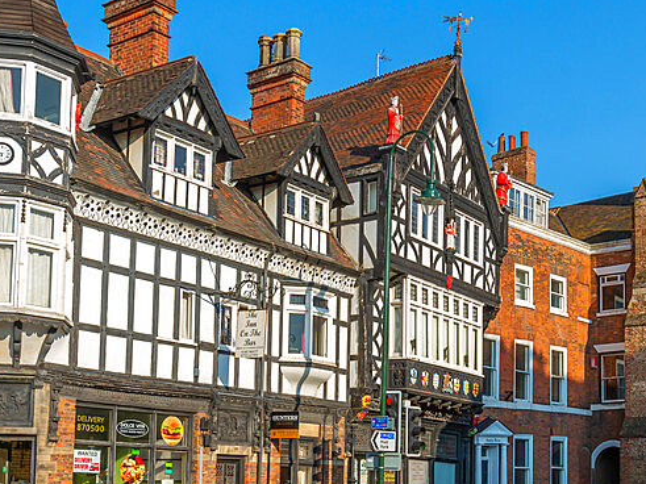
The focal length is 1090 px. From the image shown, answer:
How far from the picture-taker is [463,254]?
113ft

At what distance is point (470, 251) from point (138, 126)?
13.1 m

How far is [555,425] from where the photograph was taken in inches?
1568

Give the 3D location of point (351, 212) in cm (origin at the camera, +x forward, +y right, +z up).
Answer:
(3167, 85, 85)

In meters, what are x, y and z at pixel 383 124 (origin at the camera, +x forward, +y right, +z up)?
(32.87, 1.83, 3.53)

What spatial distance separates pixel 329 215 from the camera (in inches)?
1230

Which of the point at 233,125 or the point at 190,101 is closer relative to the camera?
the point at 190,101

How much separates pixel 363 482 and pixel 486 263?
9015mm

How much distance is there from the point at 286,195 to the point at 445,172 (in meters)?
6.81

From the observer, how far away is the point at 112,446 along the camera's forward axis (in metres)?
23.5

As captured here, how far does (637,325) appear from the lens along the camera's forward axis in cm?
4077

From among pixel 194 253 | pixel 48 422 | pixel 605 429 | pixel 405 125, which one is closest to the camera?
pixel 48 422

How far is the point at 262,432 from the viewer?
88.1ft

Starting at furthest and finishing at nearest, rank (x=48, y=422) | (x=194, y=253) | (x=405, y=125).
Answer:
(x=405, y=125) → (x=194, y=253) → (x=48, y=422)

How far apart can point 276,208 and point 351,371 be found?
5.12m

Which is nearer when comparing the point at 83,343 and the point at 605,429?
the point at 83,343

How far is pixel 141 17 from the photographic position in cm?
3000

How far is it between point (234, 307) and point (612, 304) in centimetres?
2109

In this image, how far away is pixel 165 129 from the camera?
2595 cm

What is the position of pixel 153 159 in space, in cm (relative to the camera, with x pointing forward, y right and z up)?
(2553, -385, 187)

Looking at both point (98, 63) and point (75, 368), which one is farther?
point (98, 63)

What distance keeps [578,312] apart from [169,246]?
21882 millimetres

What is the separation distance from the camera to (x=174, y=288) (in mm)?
25426
